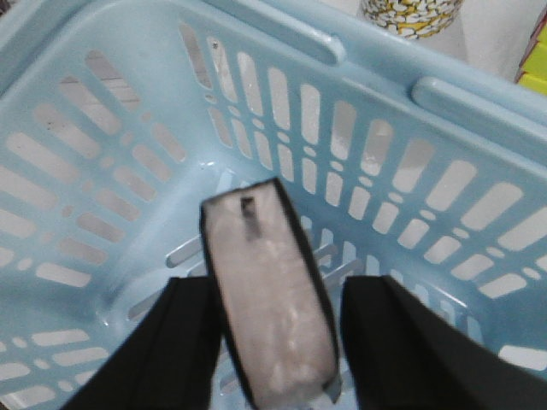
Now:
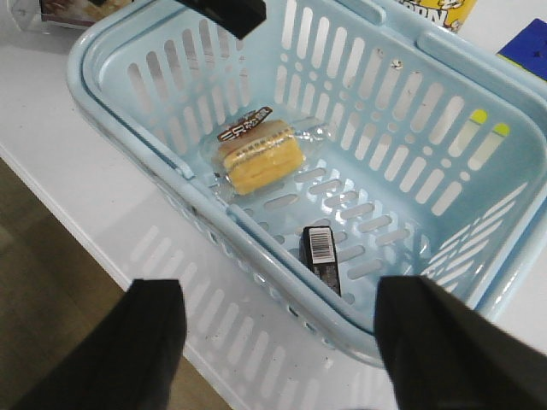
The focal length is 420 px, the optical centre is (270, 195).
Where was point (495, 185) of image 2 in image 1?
out of view
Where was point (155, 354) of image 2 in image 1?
on the gripper
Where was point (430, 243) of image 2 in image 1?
[482, 329]
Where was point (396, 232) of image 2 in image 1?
hidden
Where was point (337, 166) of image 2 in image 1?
[327, 224]
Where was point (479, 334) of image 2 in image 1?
on the gripper
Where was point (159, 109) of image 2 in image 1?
[29, 247]
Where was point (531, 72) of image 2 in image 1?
out of view
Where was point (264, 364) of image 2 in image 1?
out of view
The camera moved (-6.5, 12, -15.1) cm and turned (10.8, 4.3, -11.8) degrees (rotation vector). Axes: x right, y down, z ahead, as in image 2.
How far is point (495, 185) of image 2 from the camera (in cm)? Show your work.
Same point in image 1: out of view, so can't triangulate
Estimated depth ≈ 33.6 cm
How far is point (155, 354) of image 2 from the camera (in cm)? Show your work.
Same point in image 1: it moves with the camera, so can't triangulate
Estimated depth ≈ 8.3 cm
